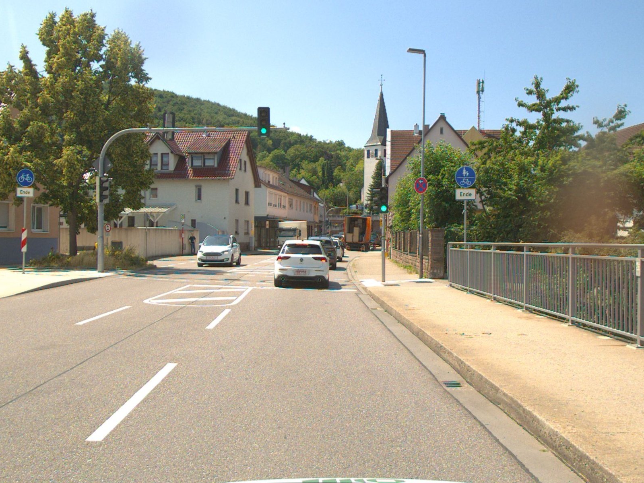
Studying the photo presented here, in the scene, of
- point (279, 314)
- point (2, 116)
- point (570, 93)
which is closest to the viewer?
point (279, 314)

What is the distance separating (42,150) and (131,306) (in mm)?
15945

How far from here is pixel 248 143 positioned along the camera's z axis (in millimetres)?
66999

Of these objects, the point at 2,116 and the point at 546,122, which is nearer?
the point at 546,122

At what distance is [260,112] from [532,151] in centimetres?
1089

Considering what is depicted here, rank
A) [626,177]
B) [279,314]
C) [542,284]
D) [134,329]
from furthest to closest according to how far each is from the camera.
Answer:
[626,177], [279,314], [542,284], [134,329]

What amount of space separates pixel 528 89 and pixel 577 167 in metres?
3.93

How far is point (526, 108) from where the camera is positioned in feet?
82.4

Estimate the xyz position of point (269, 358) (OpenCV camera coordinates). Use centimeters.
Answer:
(-68, 144, 838)

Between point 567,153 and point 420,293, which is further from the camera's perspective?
point 567,153

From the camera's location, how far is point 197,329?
1072cm

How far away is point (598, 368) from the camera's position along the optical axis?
715 cm

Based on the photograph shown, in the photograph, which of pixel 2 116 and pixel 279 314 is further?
pixel 2 116

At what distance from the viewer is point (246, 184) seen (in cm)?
6760

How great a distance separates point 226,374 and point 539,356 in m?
3.79

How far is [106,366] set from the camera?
7595 millimetres

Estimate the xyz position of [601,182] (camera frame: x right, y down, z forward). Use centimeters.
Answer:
(960, -192, 2236)

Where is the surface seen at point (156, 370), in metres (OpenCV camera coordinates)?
(-1.89, 1.41, 7.43)

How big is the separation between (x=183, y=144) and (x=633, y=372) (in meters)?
62.3

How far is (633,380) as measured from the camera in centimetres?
654

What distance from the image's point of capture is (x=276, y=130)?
23.9 meters

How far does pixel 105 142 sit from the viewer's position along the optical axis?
2840 cm

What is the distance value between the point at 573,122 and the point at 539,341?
1919 centimetres
